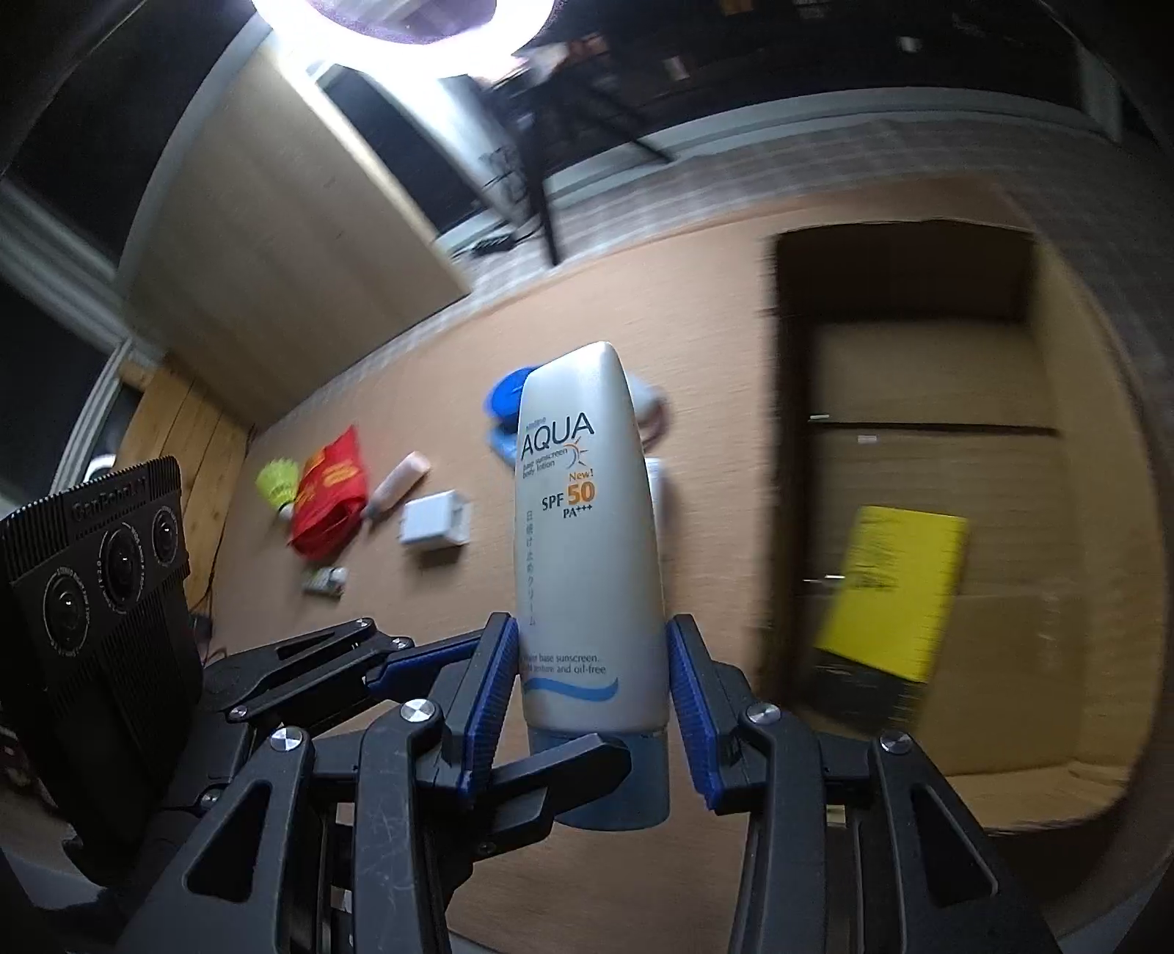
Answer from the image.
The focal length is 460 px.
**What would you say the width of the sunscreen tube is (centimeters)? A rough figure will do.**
About 4 centimeters.

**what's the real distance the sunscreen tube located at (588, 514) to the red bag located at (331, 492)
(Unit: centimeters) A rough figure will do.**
About 35 centimeters.

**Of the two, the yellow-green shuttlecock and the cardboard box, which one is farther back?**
The yellow-green shuttlecock.

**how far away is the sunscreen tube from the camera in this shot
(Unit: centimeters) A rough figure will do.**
About 13 centimeters.

